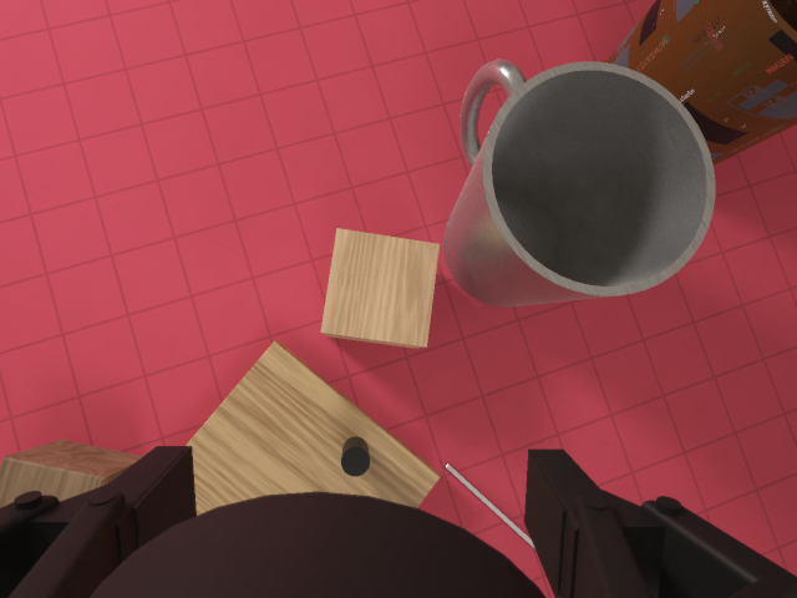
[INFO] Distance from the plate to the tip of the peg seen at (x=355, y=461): 28 millimeters
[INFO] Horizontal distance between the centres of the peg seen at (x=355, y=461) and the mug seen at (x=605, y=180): 147 millimeters
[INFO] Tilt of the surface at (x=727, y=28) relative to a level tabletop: 89°
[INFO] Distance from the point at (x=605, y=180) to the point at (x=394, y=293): 119 millimeters
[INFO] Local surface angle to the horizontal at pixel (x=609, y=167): 87°
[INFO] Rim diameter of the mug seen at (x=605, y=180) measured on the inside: 83 millimeters
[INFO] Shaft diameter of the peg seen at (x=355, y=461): 14 millimeters
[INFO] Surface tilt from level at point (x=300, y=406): 0°
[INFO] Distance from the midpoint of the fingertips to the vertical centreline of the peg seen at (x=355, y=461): 15 millimeters
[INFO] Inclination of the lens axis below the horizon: 82°
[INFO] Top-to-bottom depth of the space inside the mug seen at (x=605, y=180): 116 millimeters
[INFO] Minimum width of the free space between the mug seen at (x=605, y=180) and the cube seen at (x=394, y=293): 9 millimeters
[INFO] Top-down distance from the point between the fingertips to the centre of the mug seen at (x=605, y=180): 134 millimeters
